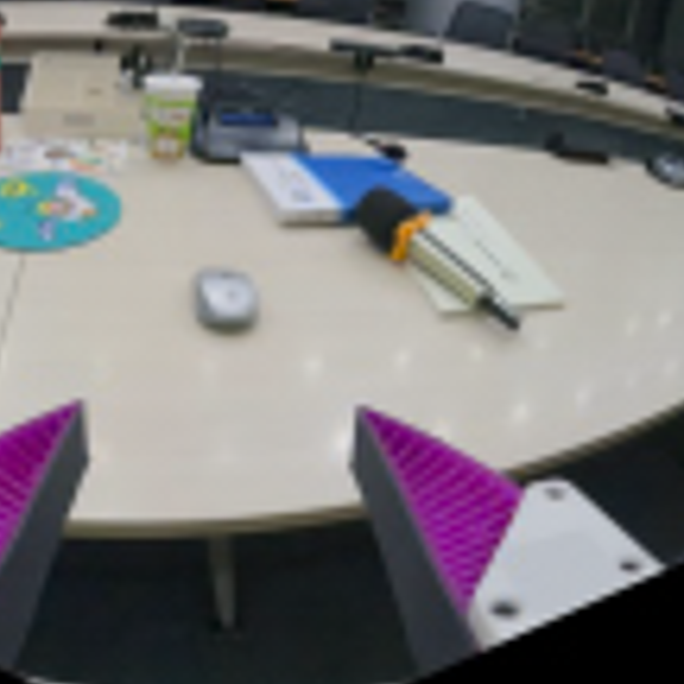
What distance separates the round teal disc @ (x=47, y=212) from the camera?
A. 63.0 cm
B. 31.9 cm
A
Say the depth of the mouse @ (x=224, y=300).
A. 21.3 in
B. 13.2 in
A
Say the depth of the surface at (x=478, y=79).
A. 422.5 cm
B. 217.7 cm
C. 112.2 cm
B
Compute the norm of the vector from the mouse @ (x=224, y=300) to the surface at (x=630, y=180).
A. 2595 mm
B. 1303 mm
B
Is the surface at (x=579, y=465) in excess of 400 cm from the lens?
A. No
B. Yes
A
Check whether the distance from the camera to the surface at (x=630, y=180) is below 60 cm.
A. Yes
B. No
B
